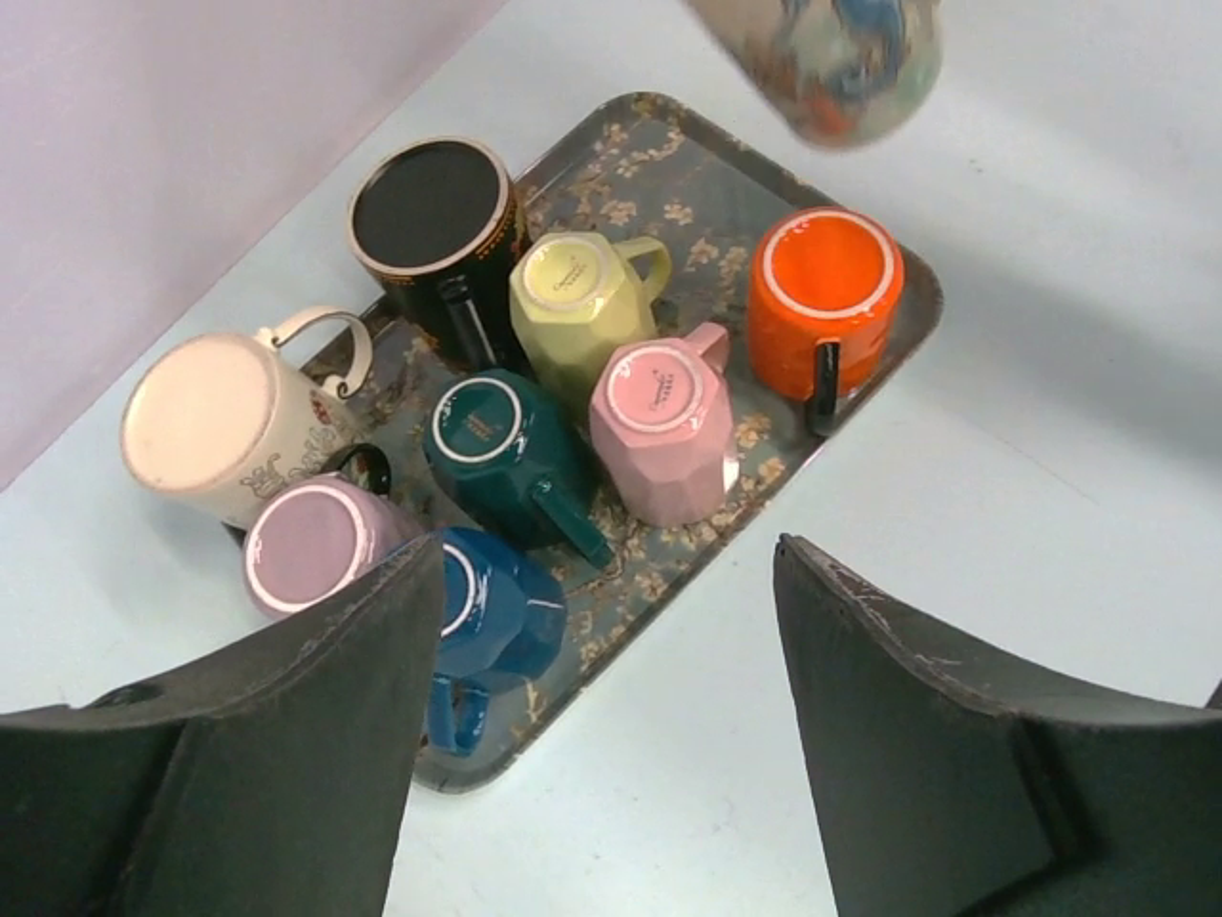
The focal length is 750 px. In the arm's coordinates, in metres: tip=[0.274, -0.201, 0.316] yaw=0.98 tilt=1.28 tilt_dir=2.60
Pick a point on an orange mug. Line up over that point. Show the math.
Orange mug: at (825, 291)
Where the gripper would land: (712, 697)
Gap right in the image ≈ 0.080 m
Gap up in the image ≈ 0.202 m
Image right, in the arm's axes = (cos(yaw), sin(yaw)) = (cos(0.98), sin(0.98)) = (0.557, 0.830)
Image up, in the arm's axes = (-sin(yaw), cos(yaw)) = (-0.830, 0.557)
Move = gap right × image right + gap up × image up = 0.080 × (0.557, 0.830) + 0.202 × (-0.830, 0.557) = (-0.123, 0.179) m
Goal = tip + move = (0.274, -0.201) + (-0.123, 0.179) = (0.151, -0.022) m
Length of the move = √((-0.123)² + 0.179²) = 0.217 m
Lined up already (within 0.02 m)? 0.217 ≥ 0.02, so no
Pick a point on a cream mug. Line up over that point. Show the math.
Cream mug: at (226, 425)
Where the gripper would land: (712, 697)
Gap right in the image ≈ -0.251 m
Gap up in the image ≈ 0.139 m
Image right, in the arm's axes = (cos(yaw), sin(yaw)) = (cos(0.98), sin(0.98)) = (0.557, 0.830)
Image up, in the arm's axes = (-sin(yaw), cos(yaw)) = (-0.830, 0.557)
Move = gap right × image right + gap up × image up = -0.251 × (0.557, 0.830) + 0.139 × (-0.830, 0.557) = (-0.255, -0.131) m
Goal = tip + move = (0.274, -0.201) + (-0.255, -0.131) = (0.019, -0.332) m
Length of the move = √((-0.255)² + (-0.131)²) = 0.287 m
Lined up already (within 0.02 m)? 0.287 ≥ 0.02, so no
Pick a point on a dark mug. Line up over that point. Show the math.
Dark mug: at (440, 234)
Where the gripper would land: (712, 697)
Gap right in the image ≈ -0.132 m
Gap up in the image ≈ 0.246 m
Image right, in the arm's axes = (cos(yaw), sin(yaw)) = (cos(0.98), sin(0.98)) = (0.557, 0.830)
Image up, in the arm's axes = (-sin(yaw), cos(yaw)) = (-0.830, 0.557)
Move = gap right × image right + gap up × image up = -0.132 × (0.557, 0.830) + 0.246 × (-0.830, 0.557) = (-0.278, 0.027) m
Goal = tip + move = (0.274, -0.201) + (-0.278, 0.027) = (-0.004, -0.174) m
Length of the move = √((-0.278)² + 0.027²) = 0.279 m
Lined up already (within 0.02 m)? 0.279 ≥ 0.02, so no
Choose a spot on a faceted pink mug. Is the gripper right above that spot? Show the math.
Faceted pink mug: at (659, 405)
Where the gripper would land: (712, 697)
Gap right in the image ≈ -0.011 m
Gap up in the image ≈ 0.128 m
Image right, in the arm's axes = (cos(yaw), sin(yaw)) = (cos(0.98), sin(0.98)) = (0.557, 0.830)
Image up, in the arm's axes = (-sin(yaw), cos(yaw)) = (-0.830, 0.557)
Move = gap right × image right + gap up × image up = -0.011 × (0.557, 0.830) + 0.128 × (-0.830, 0.557) = (-0.112, 0.062) m
Goal = tip + move = (0.274, -0.201) + (-0.112, 0.062) = (0.162, -0.139) m
Length of the move = √((-0.112)² + 0.062²) = 0.128 m
Lined up (within 0.02 m)? 0.128 ≥ 0.02, so no
